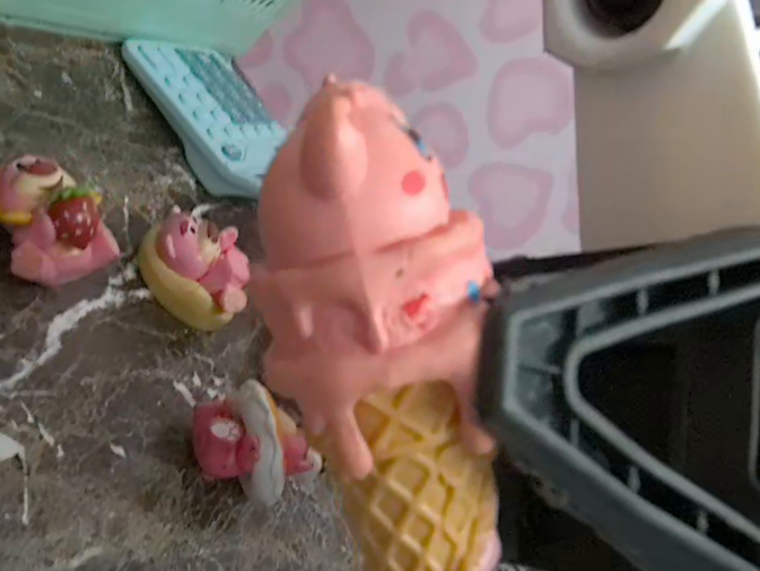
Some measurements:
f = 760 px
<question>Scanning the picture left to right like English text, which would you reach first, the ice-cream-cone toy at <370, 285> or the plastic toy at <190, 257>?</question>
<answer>the plastic toy</answer>
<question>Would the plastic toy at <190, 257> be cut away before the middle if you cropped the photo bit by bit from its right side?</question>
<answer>no</answer>
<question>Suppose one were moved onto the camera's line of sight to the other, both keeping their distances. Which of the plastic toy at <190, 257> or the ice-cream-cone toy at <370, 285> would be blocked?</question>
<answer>the plastic toy</answer>
